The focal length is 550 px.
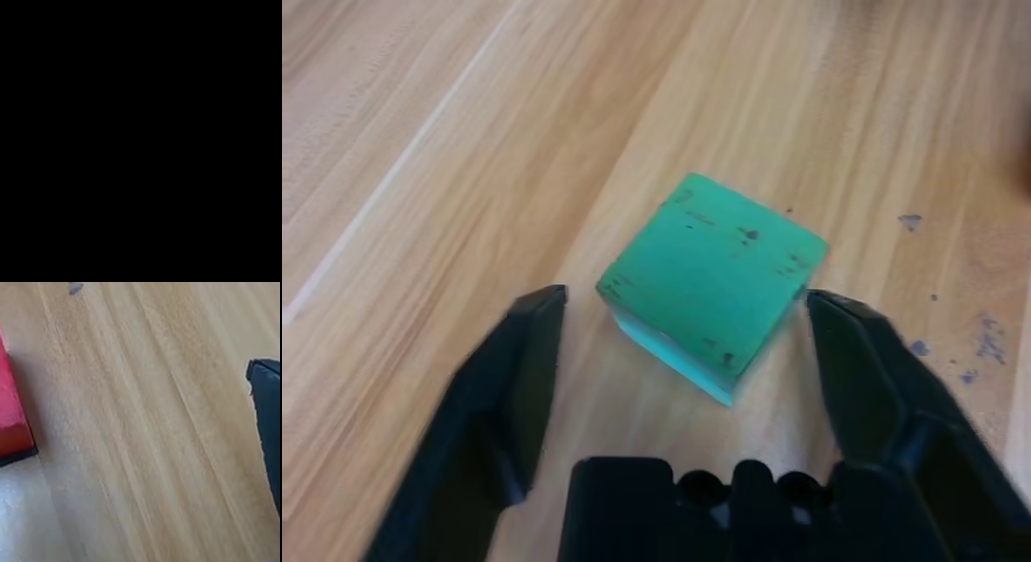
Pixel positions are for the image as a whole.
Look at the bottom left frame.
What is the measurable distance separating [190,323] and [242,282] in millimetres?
29

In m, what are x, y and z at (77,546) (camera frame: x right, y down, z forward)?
(-0.022, 0.042, 0.192)

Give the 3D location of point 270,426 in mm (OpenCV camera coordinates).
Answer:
(25, 0, 115)

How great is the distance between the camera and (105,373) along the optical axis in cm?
20.9

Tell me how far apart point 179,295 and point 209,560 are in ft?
0.326

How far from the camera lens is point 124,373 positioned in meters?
0.210

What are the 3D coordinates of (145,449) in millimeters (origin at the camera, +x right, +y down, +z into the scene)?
(1, 10, 204)

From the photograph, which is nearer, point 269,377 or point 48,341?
point 269,377

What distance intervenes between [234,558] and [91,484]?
0.175ft

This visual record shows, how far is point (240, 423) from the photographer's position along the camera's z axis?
211 mm

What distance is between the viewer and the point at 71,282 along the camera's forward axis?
0.217 m

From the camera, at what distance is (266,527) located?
0.666 ft

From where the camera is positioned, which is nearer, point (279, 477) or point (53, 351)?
point (279, 477)

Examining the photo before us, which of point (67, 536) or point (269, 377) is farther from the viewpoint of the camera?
point (67, 536)

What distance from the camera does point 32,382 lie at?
0.204 metres

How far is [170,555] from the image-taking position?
0.196 meters

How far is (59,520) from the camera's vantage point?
0.194 meters

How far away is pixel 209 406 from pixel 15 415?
0.079m

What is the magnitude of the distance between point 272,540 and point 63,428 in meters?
0.080

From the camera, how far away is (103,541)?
0.637 feet

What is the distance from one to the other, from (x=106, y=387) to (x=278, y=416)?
0.344ft
